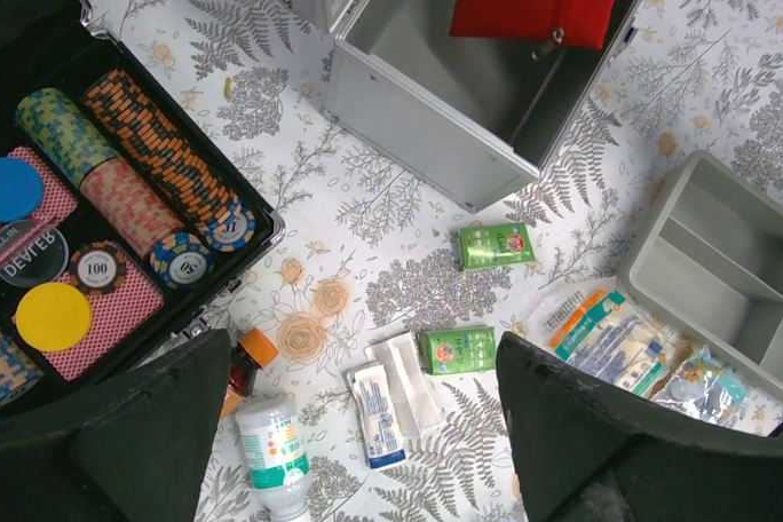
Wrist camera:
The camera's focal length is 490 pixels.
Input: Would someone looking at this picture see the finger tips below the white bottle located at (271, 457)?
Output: No.
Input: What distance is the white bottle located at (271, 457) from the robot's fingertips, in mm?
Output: 238 mm.
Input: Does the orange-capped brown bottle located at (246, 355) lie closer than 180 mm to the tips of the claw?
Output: No.
